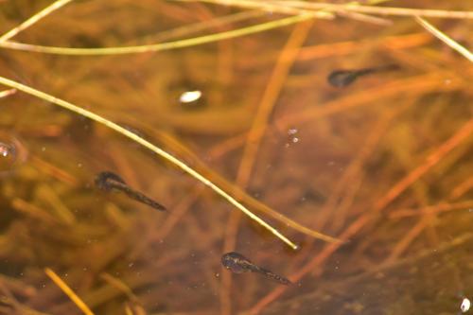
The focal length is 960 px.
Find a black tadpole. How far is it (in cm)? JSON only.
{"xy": [355, 74], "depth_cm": 30.7}
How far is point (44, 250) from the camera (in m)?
0.28
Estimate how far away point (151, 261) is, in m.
0.28
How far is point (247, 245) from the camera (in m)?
0.28
